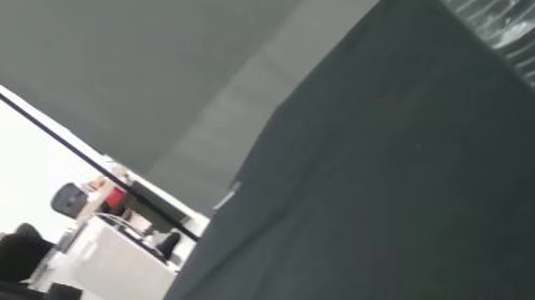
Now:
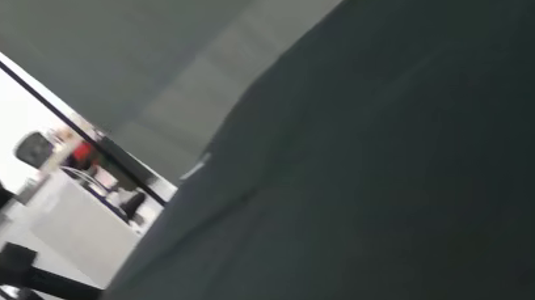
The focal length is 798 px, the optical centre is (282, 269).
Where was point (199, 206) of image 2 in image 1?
[233, 231]
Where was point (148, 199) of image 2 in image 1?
[183, 238]
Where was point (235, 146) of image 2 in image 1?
[263, 171]
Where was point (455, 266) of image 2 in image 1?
[479, 254]
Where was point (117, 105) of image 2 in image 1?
[146, 147]
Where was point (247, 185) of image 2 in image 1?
[277, 206]
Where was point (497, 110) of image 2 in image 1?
[509, 106]
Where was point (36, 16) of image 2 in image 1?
[62, 69]
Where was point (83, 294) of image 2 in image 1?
out of view
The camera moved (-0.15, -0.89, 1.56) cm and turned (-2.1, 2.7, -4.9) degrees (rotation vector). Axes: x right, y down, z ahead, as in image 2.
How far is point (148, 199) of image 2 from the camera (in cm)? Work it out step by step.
Same point in image 1: (183, 238)
Lens distortion: small
With the camera's turn undone = (183, 238) rotated by (2.1, -2.7, 4.9) degrees = (149, 198)
Disparity in x = 149 - 148 = 1 px, too small to triangulate
Estimated depth ≈ 367.0 cm
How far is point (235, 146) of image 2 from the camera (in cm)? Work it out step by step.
Same point in image 1: (263, 171)
Lens distortion: small
With the camera's turn undone = (263, 171) rotated by (2.1, -2.7, 4.9) degrees = (235, 138)
Disparity in y = 138 - 146 = -8 px, too small to triangulate
Estimated depth ≈ 70.2 cm
